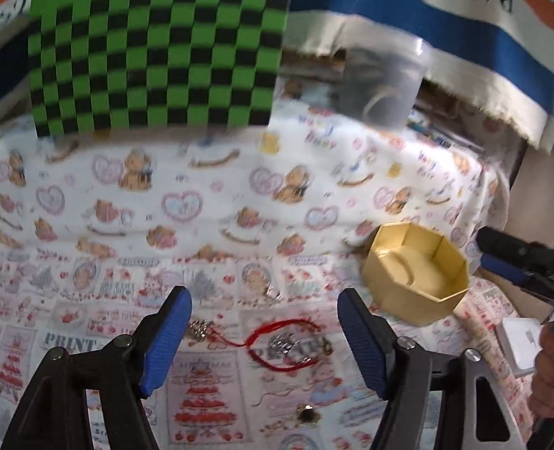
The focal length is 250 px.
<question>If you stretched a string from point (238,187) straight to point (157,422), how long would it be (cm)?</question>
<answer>18.9 cm</answer>
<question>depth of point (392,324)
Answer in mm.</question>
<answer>211 mm</answer>
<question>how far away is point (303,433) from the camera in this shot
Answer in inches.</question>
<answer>4.9 in</answer>
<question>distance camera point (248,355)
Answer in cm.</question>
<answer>17.1 cm</answer>
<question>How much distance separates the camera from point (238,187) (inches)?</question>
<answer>8.1 in</answer>
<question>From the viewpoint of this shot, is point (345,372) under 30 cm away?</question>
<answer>yep</answer>
